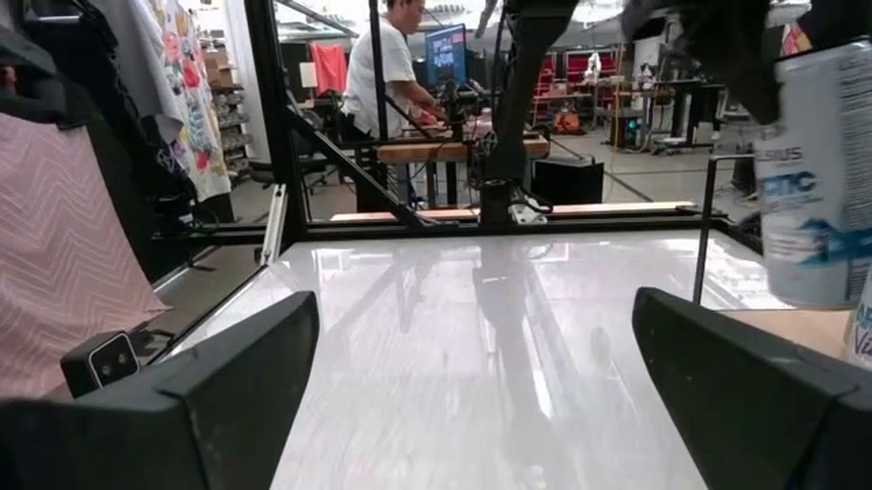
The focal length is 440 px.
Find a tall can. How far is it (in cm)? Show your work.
Pixel: (812, 149)
Edges: (813, 52), (813, 308)
Size in the image = 308 - 52 = 256 px
Real size ≈ 15.4 cm
Depth = focal length · real size / size in the image = 440 · 15.4 / 256 = 26.5 cm
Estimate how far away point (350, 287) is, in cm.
64.5
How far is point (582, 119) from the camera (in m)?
4.571
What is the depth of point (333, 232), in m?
0.879
